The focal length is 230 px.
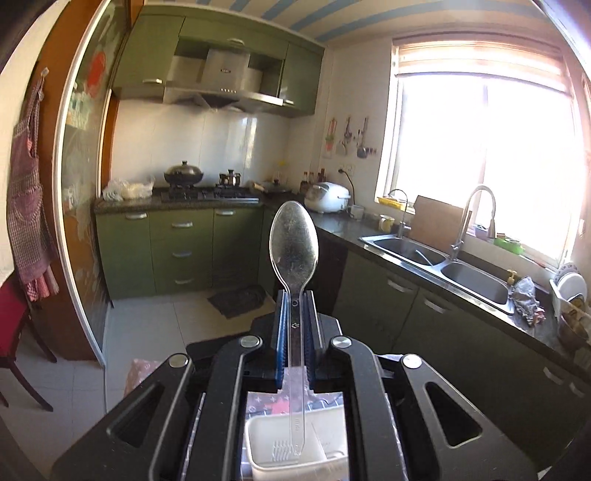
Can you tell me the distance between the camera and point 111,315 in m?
1.225

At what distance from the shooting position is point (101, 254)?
1147 millimetres

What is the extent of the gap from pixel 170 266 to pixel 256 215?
76.7 cm

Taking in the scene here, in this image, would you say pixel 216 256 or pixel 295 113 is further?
pixel 295 113

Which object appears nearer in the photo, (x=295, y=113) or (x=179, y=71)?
(x=179, y=71)

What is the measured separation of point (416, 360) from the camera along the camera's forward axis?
0.070m

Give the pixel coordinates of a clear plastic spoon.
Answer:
[294, 244]

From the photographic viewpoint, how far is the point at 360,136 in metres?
1.579

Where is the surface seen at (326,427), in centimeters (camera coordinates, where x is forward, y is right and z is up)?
(17.1, 3.3, -18.6)

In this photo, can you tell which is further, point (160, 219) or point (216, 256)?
point (216, 256)

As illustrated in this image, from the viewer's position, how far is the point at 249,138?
200.1 centimetres

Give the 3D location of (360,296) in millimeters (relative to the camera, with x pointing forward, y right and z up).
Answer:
(1015, 315, -252)

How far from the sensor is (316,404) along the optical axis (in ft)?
1.089

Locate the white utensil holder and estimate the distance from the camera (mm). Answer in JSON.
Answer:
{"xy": [258, 436], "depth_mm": 153}

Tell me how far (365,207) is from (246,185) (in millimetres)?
1123

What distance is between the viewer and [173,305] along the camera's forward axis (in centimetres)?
155.3

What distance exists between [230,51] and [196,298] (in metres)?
2.069

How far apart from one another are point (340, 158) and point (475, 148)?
3.585ft

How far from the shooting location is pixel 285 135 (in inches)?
86.54
